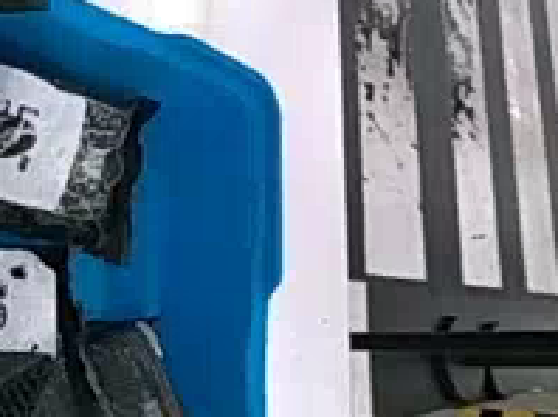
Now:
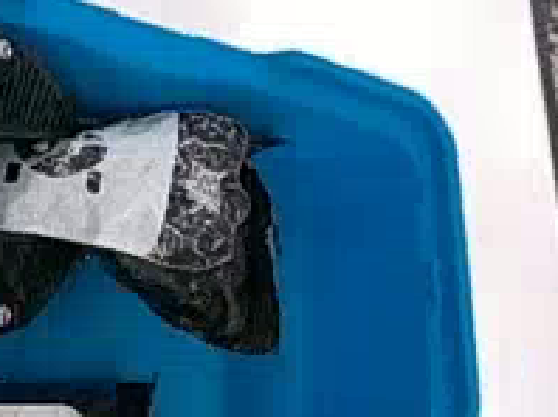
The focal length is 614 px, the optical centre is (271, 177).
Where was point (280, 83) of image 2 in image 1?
[173, 57]
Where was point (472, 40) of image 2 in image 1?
[295, 38]
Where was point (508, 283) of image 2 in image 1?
[304, 217]
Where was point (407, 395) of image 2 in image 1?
[236, 268]
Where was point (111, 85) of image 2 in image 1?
[61, 42]
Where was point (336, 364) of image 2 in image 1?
[188, 253]
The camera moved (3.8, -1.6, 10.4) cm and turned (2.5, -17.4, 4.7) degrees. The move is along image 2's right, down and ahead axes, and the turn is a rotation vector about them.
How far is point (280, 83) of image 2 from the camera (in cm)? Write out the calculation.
Match in image 1: (173, 57)
Lens distortion: small
Corrected for the turn = (173, 57) rotated by (-2.5, 17.4, -4.7) degrees = (352, 86)
Disparity in x = 352 − 280 = 72 px
Pixels from centre = 352 − 271 = 81 px
Depth = (focal length × move right − pixels from centre × move ahead) / disparity = (614 × 3.8 − 81 × 10.4) / 72 = (2333.2 − 842.4) / 72 = 1490.8 / 72 = 20.7 cm
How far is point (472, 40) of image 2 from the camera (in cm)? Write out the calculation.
Match in image 1: (295, 38)
Lens distortion: small
Corrected for the turn = (295, 38) rotated by (-2.5, 17.4, -4.7) degrees = (477, 49)
Disparity in y = 49 − 40 = 9 px, too small to triangulate
Depth ≈ 38.0 cm
